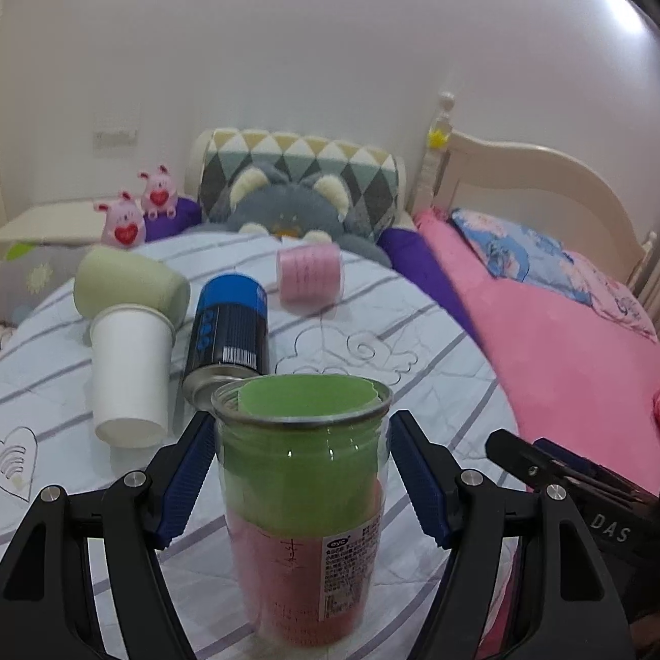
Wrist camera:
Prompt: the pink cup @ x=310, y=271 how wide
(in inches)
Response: I'd put it at 2.7 inches.

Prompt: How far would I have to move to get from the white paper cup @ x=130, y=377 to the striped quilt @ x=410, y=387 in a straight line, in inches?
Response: approx 9.3 inches

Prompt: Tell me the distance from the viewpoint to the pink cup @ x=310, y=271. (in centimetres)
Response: Its depth is about 32.3 centimetres.

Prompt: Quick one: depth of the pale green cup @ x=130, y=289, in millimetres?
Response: Its depth is about 244 millimetres.

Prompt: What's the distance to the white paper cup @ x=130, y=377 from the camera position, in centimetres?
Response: 18.0 centimetres, roughly.

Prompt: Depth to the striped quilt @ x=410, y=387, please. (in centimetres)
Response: About 27.9 centimetres from the camera.

